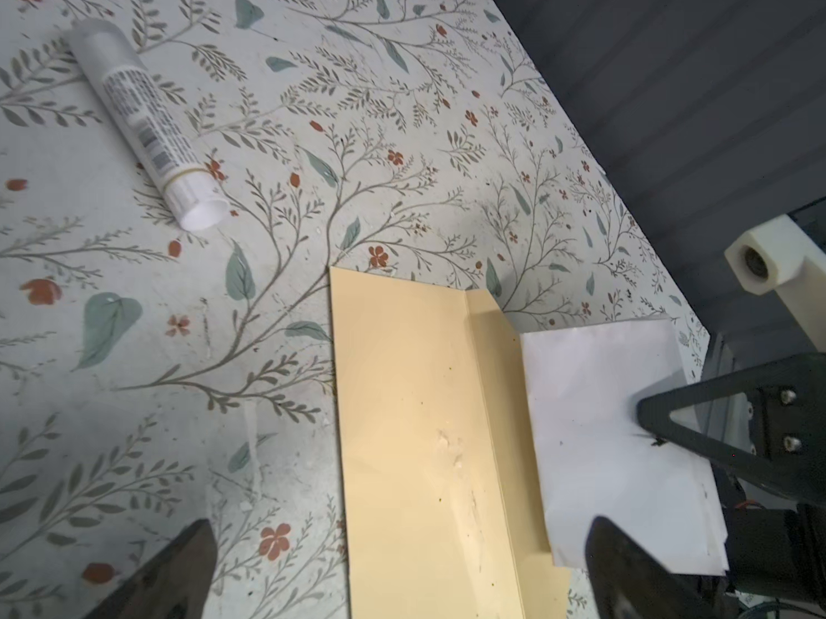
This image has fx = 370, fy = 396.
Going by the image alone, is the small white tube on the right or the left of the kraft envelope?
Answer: Left
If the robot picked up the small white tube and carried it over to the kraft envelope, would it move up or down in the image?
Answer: Down
